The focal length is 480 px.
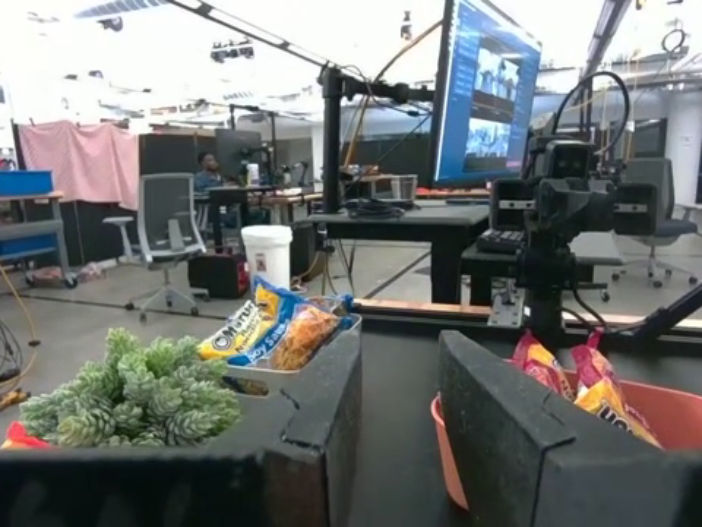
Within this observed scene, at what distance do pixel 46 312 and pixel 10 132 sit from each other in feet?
7.337

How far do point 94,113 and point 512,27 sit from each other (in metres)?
5.540

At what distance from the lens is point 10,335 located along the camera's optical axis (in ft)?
10.752

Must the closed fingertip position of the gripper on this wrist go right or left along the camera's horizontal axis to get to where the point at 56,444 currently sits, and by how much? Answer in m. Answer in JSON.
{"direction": "left", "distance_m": 0.193}

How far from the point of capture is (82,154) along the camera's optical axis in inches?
199.77

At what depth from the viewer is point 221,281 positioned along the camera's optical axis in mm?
4124

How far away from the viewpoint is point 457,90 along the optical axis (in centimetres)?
101.8

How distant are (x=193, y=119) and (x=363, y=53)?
2.053 m

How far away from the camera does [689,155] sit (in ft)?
15.156

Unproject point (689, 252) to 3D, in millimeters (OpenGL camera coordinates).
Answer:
(3416, 111, -4685)

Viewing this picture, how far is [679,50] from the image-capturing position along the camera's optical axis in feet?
14.202

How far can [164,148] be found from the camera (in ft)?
15.344

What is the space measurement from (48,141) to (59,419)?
5596 millimetres

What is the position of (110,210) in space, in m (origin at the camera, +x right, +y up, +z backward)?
(-2.615, 0.580, -5.174)

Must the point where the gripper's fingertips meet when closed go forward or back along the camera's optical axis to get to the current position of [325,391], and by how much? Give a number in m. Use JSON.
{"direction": "back", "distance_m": 0.036}

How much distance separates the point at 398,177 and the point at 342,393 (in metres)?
1.568

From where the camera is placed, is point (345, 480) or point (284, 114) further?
point (284, 114)

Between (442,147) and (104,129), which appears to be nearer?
(442,147)

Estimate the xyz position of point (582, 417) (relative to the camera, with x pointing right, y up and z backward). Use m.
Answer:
(0.032, -0.022, -0.065)

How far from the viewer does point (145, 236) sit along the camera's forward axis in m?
3.607

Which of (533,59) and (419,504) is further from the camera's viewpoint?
(533,59)

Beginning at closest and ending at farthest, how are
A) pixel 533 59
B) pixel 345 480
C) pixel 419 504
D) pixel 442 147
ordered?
1. pixel 345 480
2. pixel 419 504
3. pixel 442 147
4. pixel 533 59

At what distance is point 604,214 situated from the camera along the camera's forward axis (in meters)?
0.526

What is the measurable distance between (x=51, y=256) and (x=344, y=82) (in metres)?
4.469

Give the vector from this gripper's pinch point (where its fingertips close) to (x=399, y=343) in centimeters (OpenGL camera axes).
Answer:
(6.5, -10.4, -62.6)

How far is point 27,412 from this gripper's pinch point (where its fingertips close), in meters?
0.333

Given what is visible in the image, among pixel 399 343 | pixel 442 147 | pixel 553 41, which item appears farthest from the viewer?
pixel 553 41
